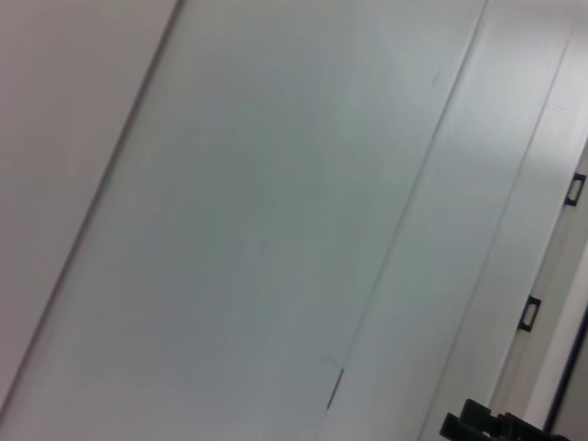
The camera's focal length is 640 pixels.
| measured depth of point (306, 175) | 47.6 centimetres |
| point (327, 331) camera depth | 57.5 centimetres |
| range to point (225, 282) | 44.5 centimetres |
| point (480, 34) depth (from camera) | 64.2 centimetres |
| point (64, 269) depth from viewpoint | 34.0 centimetres |
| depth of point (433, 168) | 64.7 centimetres |
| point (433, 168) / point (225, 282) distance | 29.2 centimetres |
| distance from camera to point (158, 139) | 35.5 centimetres |
